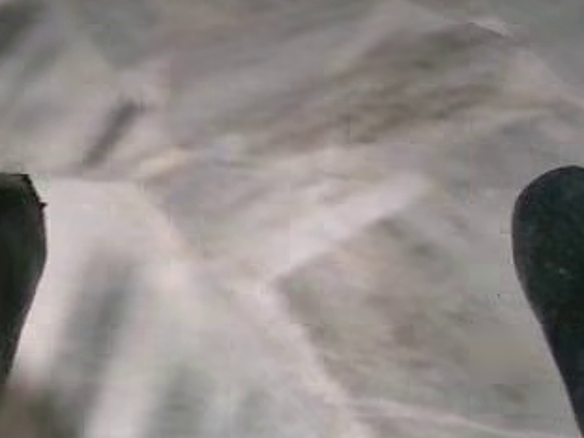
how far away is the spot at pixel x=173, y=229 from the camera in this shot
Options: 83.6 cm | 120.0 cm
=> 120.0 cm
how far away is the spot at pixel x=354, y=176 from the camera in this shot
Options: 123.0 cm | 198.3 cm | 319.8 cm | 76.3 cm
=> 123.0 cm
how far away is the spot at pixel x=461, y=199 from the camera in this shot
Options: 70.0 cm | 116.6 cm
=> 116.6 cm
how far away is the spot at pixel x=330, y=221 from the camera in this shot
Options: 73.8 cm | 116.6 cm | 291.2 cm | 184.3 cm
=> 116.6 cm
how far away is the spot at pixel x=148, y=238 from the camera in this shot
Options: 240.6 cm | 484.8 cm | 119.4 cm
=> 119.4 cm
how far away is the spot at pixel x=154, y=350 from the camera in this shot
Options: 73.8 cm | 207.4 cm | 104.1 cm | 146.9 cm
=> 104.1 cm
